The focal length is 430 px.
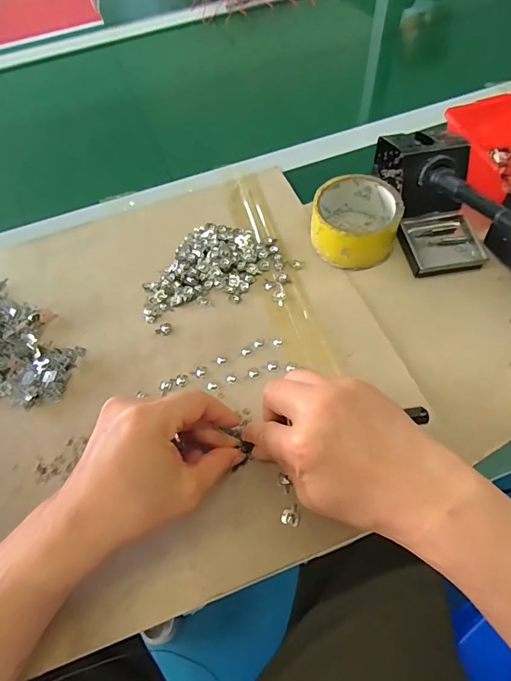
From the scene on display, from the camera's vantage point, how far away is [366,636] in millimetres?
390

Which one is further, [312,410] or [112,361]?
[112,361]

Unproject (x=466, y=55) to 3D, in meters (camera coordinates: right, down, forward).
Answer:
(0.713, -0.967, 1.442)

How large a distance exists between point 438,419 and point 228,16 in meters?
0.767

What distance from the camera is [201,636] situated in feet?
2.994

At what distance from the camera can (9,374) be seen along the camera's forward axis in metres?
0.398

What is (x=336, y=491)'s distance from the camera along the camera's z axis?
252 millimetres

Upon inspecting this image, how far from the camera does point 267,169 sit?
52.4 cm

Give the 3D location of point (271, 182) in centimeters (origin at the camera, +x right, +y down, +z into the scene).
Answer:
(1.9, -19.1, 51.2)

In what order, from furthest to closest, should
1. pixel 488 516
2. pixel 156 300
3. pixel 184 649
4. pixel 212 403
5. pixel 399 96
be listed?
pixel 399 96, pixel 184 649, pixel 156 300, pixel 212 403, pixel 488 516

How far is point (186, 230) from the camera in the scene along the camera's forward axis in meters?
0.478

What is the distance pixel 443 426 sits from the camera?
34.8 cm

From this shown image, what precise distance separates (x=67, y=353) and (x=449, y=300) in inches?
14.47

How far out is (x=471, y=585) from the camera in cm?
23.8

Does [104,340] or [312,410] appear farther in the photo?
[104,340]

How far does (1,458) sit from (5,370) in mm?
84

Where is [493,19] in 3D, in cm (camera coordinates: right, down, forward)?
(74.8, -100.8, 133.7)

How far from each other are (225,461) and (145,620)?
0.120 m

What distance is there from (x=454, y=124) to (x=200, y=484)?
1.498 feet

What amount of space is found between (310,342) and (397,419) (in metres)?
0.137

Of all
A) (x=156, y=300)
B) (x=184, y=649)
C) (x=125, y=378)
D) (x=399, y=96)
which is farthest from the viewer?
(x=399, y=96)

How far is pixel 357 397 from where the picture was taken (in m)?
0.277

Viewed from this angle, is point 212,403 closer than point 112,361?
Yes
